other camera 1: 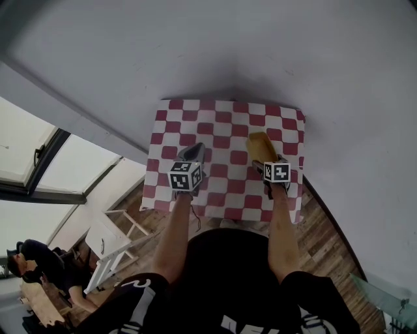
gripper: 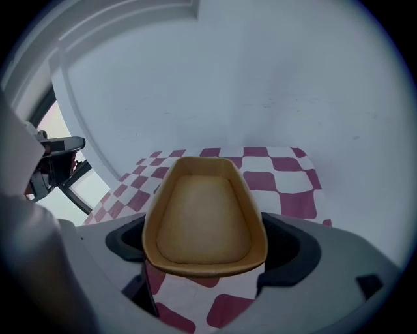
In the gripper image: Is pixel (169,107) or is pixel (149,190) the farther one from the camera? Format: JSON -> {"result": "pixel (169,107)"}
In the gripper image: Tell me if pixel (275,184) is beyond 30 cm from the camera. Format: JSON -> {"result": false}
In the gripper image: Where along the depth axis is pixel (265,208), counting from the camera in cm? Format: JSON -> {"result_cm": 17.8}
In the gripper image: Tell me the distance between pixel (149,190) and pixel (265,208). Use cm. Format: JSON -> {"result_cm": 34.3}
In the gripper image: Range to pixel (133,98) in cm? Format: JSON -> {"result_cm": 42.7}
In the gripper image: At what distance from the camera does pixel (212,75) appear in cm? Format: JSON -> {"result_cm": 51.0}
